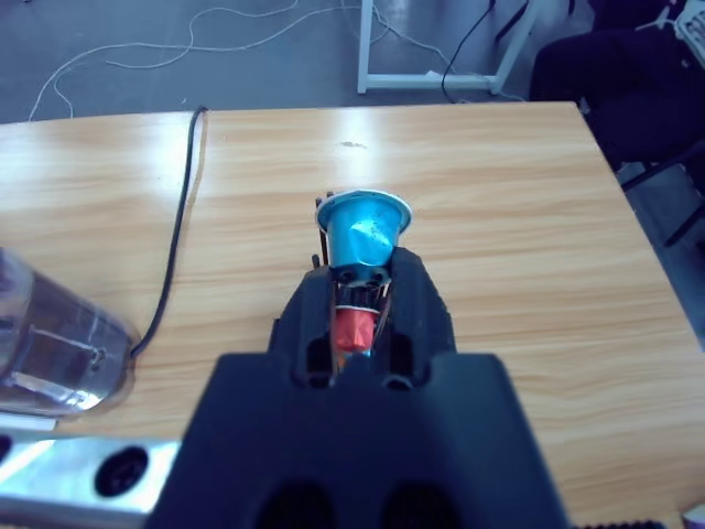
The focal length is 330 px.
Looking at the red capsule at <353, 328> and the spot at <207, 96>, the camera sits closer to the red capsule at <353, 328>.
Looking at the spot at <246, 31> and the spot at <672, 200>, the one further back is the spot at <246, 31>.
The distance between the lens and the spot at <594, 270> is 39.7 cm.
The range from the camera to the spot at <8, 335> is 18.5 cm.
